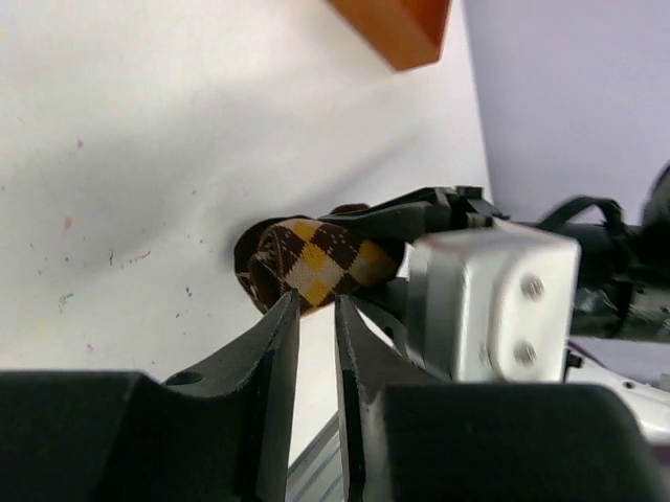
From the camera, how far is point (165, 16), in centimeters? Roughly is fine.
Around 24 cm
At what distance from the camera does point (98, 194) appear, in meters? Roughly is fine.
Around 0.22 m
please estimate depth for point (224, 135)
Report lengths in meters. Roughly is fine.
Around 0.27 m
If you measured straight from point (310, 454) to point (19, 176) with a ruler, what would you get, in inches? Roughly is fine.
Around 12 in
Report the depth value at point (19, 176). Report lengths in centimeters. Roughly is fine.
Around 19 cm
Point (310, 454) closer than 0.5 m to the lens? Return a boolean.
True
